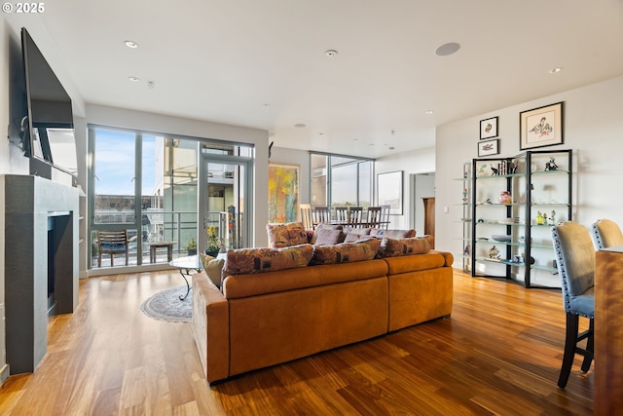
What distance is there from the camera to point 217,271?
85.6 inches

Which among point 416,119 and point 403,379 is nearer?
point 403,379

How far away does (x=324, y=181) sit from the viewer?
8.45 metres

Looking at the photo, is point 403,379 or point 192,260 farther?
point 192,260

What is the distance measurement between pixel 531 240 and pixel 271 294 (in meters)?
4.31

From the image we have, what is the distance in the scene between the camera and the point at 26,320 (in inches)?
80.6

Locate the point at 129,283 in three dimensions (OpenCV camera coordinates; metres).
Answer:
(-2.71, 1.12, 4.42)

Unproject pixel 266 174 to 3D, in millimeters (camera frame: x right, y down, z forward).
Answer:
(-921, -673, 6031)

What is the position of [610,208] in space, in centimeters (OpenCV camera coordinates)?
(374, 1, 370)

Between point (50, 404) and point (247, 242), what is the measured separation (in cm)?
439

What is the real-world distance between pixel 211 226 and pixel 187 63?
317 cm

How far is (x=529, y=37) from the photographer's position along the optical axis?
2.75m

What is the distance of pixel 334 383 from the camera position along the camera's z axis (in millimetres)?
1906

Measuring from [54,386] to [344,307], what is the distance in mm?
1986

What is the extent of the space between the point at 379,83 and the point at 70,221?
3879 millimetres

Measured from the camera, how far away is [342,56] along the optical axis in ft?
10.3

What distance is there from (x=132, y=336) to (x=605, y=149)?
5734 mm

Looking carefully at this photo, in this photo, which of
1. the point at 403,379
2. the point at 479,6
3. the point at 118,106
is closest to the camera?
the point at 403,379

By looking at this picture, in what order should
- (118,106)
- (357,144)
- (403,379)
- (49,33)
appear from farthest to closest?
1. (357,144)
2. (118,106)
3. (49,33)
4. (403,379)

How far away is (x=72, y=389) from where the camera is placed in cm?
186

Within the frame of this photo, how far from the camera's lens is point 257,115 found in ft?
16.8

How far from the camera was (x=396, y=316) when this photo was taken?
8.79 ft

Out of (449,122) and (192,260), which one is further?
(449,122)
